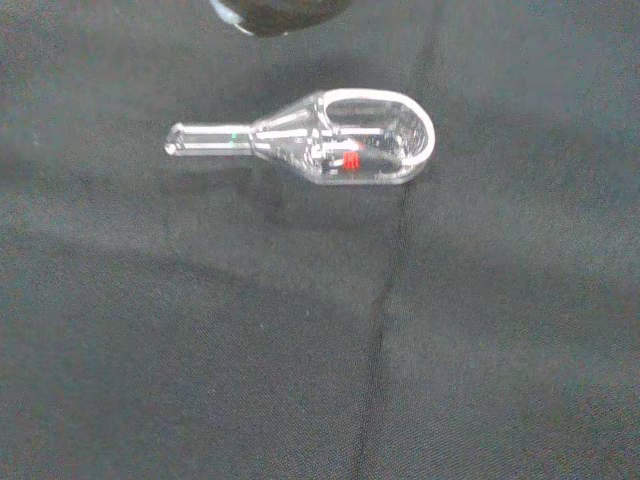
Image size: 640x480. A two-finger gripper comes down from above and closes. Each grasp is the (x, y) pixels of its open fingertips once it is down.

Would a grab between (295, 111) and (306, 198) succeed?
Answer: Yes

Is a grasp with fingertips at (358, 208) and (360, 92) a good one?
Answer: Yes

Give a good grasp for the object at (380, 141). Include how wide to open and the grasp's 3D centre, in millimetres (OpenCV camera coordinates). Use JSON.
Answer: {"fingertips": [[284, 91], [326, 224]], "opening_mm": 70, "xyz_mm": [-8, -36, 250]}

